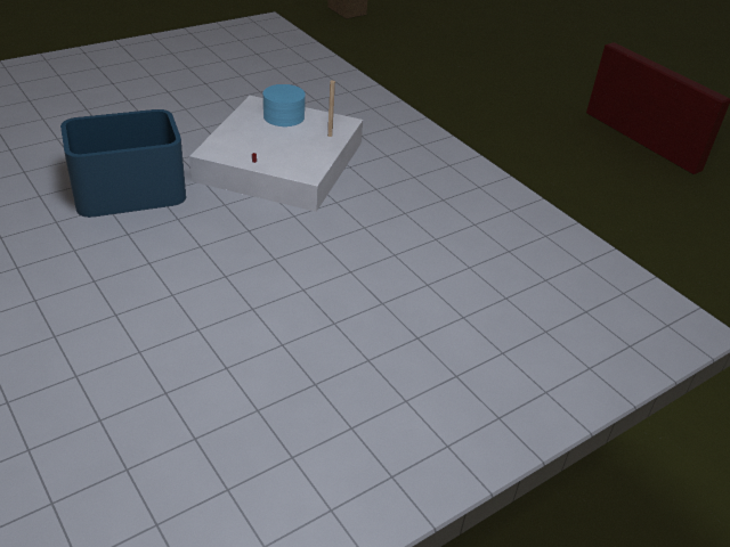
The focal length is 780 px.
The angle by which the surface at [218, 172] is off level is 90 deg.
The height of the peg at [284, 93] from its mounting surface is 3.0 cm.
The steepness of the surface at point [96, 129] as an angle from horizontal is 90 deg.
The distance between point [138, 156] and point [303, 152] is 18.0 cm.
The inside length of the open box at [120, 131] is 10.2 cm.
